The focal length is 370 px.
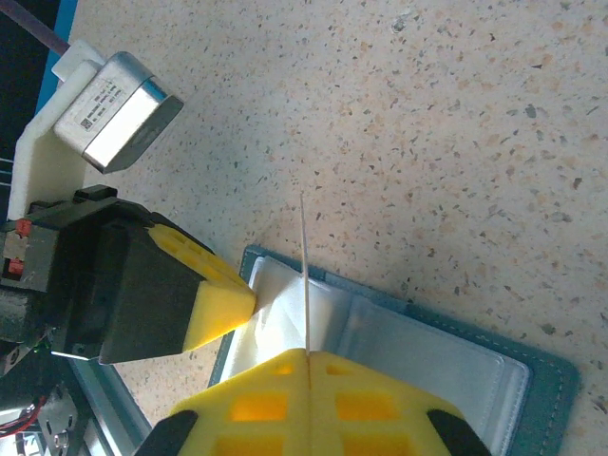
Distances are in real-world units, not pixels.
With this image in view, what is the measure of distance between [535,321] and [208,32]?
26.1 centimetres

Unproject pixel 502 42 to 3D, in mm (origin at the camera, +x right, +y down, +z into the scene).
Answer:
(73, -71, 137)

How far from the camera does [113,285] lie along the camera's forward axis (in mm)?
155

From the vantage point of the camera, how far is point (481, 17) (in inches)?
5.61

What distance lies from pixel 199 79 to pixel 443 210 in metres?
0.199

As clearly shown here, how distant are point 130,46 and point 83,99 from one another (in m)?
0.250

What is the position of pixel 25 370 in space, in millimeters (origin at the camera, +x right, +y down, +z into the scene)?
(-261, 129, 343)

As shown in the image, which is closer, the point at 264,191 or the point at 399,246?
the point at 399,246

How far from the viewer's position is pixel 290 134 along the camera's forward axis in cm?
20.0

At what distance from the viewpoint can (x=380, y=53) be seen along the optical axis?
170mm

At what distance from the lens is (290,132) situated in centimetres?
20.0

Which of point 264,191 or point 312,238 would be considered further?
point 264,191

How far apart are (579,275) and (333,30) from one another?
0.154 m

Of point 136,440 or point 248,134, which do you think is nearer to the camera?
point 248,134

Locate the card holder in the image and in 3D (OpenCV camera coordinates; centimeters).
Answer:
[541, 380], at (7.5, 4.7, 11.7)

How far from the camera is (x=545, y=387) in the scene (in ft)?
0.382

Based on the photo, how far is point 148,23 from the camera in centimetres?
31.9

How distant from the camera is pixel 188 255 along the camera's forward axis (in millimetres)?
174

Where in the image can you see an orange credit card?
(304, 271)
